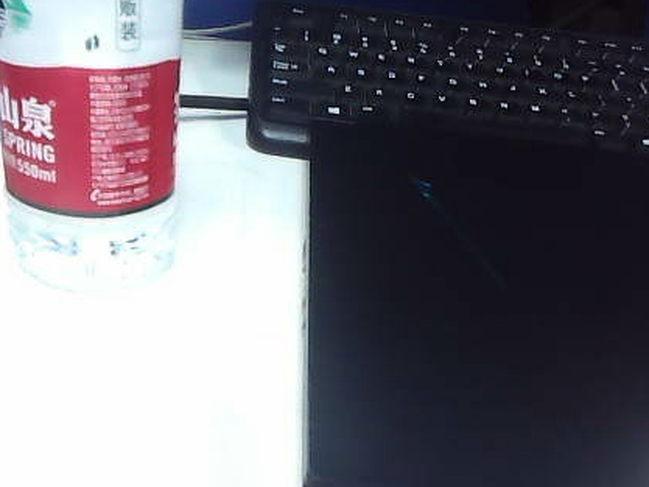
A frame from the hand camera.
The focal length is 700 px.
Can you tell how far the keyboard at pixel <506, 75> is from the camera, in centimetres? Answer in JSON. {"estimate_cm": 44.9}
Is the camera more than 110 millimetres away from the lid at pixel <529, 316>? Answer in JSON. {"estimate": true}
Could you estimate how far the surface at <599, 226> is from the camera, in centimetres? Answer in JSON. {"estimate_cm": 33.2}
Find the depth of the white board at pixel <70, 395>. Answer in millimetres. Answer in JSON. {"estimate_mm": 214}
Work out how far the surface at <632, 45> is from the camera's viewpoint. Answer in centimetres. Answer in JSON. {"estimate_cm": 49.4}
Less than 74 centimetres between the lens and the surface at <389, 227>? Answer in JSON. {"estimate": true}
